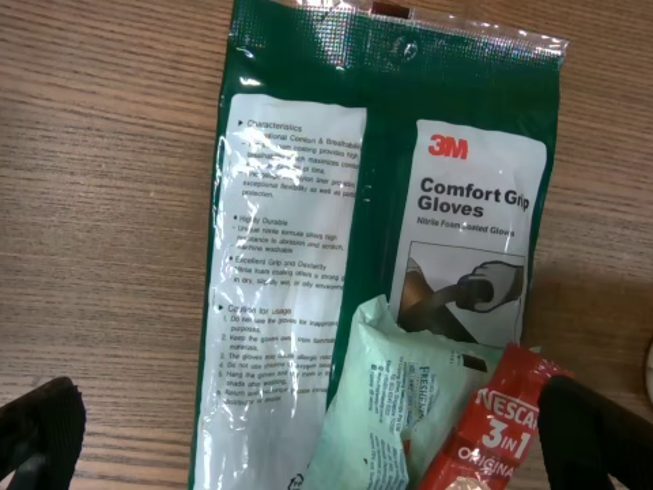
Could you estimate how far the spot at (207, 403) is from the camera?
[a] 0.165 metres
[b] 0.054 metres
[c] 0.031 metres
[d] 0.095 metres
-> a
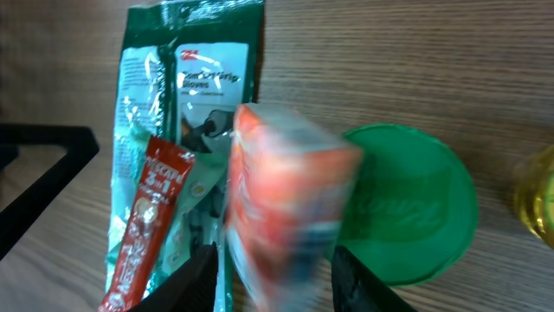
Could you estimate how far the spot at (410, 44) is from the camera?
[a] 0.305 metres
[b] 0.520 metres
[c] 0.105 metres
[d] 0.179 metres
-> d
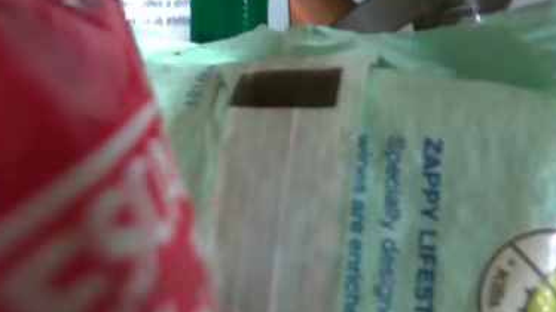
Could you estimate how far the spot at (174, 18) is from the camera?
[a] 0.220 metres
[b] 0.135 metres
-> b
